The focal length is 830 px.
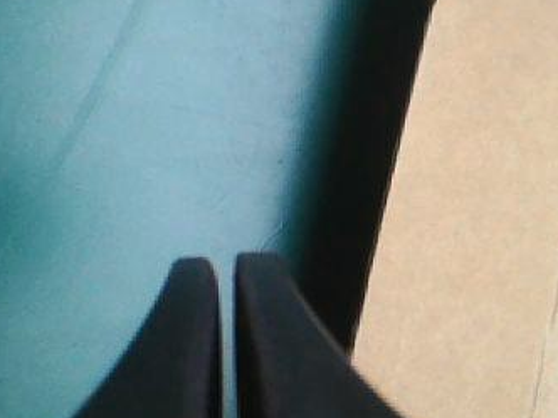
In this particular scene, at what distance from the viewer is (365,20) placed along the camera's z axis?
273 millimetres

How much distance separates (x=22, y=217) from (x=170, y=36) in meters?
0.07

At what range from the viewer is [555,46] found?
0.30 m

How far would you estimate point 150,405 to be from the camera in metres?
0.08

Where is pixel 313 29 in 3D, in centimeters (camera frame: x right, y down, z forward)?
(1.1, -5.8, 26.7)

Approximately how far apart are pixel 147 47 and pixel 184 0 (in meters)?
0.02

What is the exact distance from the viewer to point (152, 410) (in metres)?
0.08

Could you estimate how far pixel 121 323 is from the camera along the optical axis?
251 millimetres

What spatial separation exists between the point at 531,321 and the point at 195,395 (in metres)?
0.25

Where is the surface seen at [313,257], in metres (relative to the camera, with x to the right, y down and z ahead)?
(0.011, 0.016, 0.277)

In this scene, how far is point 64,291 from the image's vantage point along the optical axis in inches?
9.54

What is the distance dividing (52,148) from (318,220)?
9.0 centimetres

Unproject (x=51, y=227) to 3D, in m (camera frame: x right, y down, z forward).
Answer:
(-0.065, 0.005, 0.238)

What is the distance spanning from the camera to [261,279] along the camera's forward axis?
0.11 m

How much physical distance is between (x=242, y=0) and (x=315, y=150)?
0.05 metres

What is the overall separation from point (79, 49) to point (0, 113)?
2.9 cm

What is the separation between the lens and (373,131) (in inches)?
11.04

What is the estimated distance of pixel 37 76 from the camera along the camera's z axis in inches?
9.06
